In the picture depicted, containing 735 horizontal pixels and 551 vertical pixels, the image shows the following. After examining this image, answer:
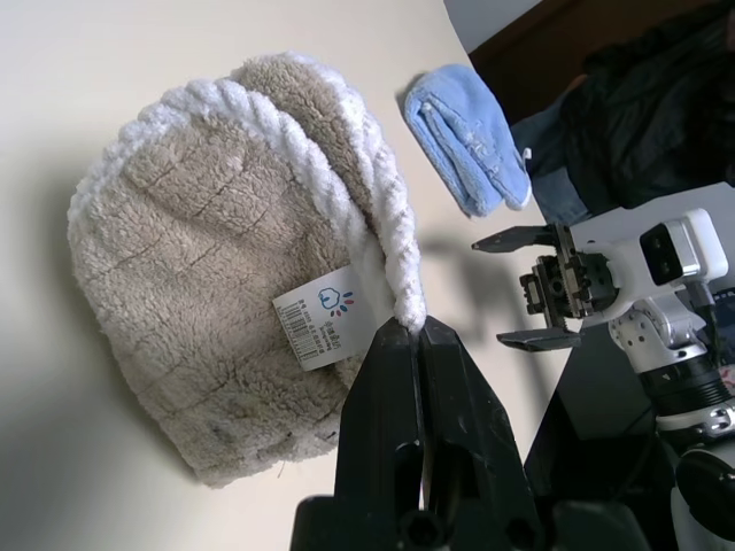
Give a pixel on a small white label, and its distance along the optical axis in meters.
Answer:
(323,325), 0.126 meters

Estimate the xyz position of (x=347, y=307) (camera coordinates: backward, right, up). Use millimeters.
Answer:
(-122, -6, -6)

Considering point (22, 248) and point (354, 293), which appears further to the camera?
point (22, 248)

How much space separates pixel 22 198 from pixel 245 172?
127 mm

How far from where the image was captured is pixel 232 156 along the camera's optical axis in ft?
0.372

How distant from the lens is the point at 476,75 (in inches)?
20.94

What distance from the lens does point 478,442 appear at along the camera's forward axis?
0.239 ft

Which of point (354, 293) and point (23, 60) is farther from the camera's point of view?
point (23, 60)

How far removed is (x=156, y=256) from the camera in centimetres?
12.9

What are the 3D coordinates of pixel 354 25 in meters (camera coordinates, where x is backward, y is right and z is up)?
(-0.459, -0.015, 0.265)

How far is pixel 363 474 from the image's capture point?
0.225 ft

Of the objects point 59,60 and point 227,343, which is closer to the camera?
point 227,343

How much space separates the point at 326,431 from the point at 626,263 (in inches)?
14.29

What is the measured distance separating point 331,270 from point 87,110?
0.565 feet

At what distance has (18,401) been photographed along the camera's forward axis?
15.8 cm

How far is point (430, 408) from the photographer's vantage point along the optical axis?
0.266 feet

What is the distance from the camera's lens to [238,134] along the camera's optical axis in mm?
111

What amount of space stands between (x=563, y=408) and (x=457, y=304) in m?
2.236
